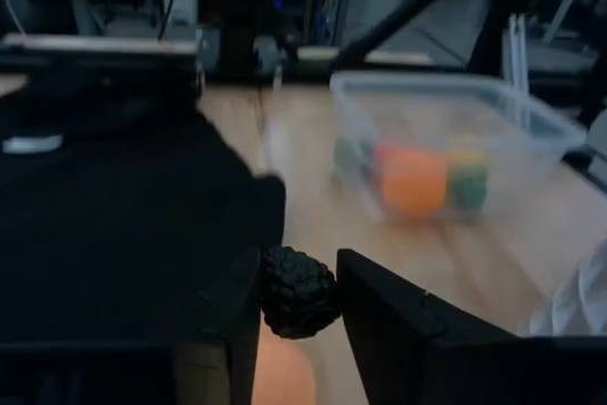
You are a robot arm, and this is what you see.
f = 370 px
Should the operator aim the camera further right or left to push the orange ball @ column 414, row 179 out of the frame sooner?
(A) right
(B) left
B
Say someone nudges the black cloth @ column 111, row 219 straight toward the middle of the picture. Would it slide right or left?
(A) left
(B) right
B
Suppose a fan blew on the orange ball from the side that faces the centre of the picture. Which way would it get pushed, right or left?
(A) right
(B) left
A
